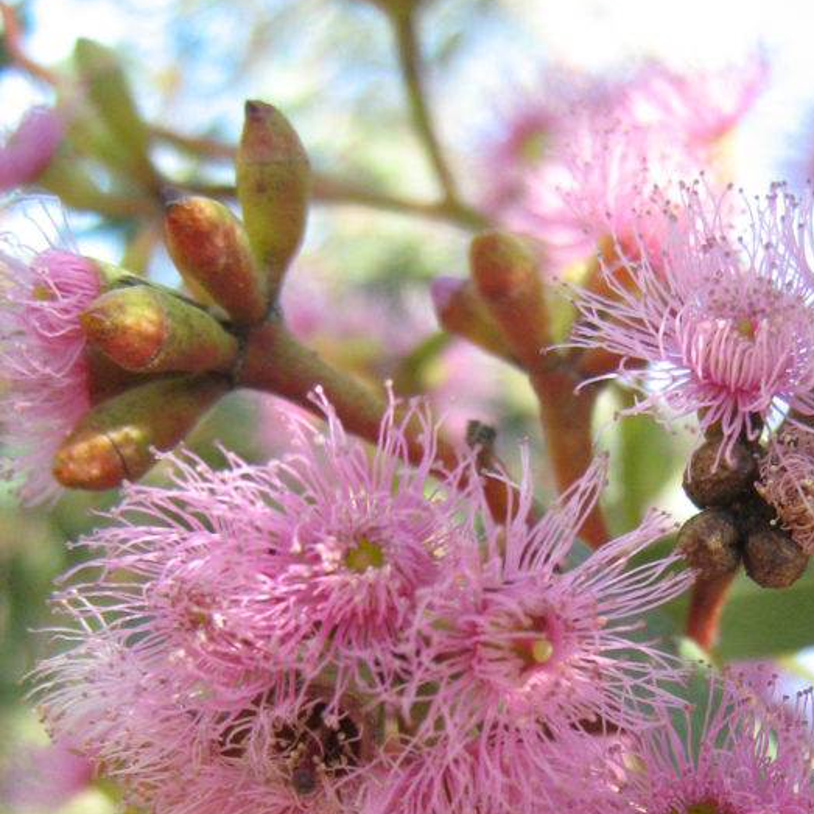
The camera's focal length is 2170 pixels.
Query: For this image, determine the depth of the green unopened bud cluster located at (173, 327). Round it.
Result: About 17 cm
